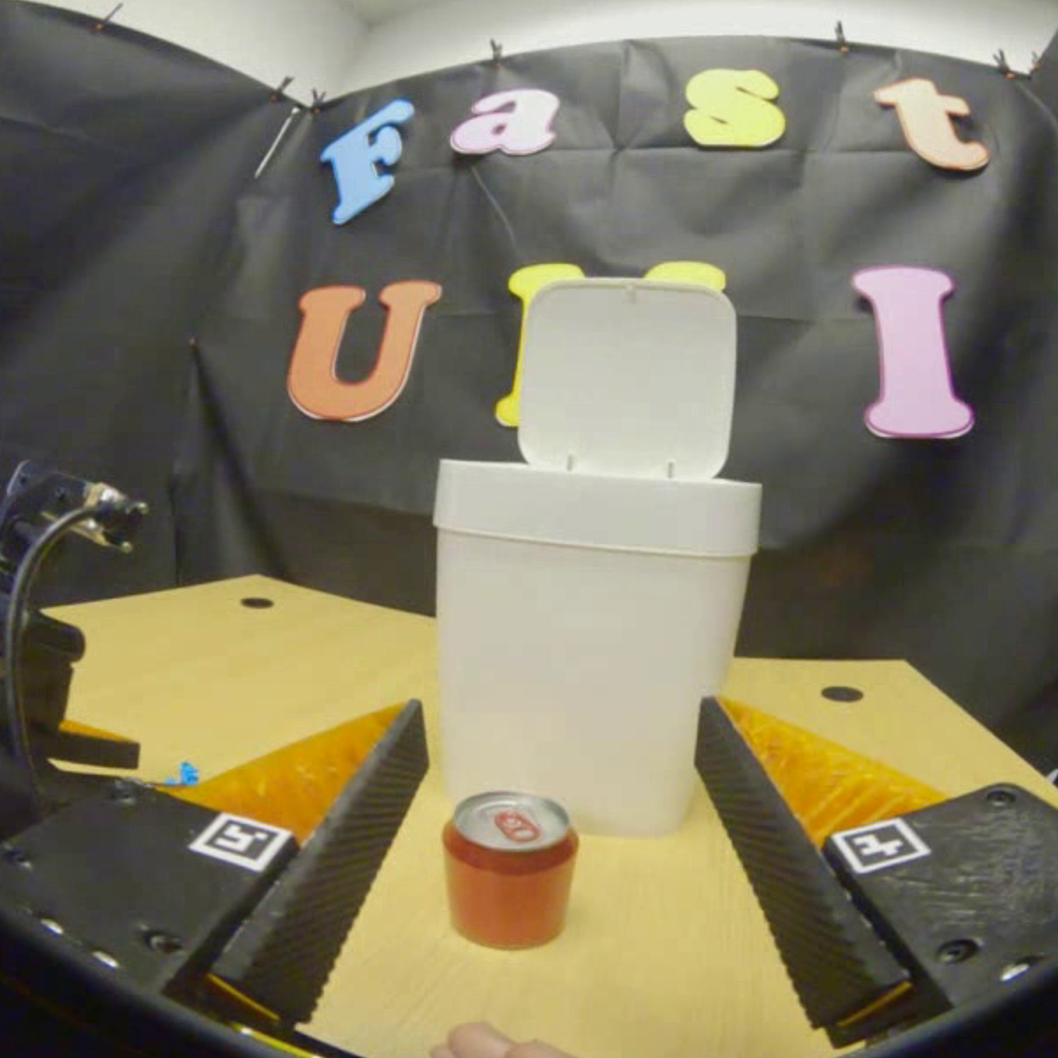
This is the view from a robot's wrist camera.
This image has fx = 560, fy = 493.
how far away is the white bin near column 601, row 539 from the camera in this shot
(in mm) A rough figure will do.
Close to 299 mm.

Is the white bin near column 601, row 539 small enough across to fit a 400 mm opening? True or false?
True.

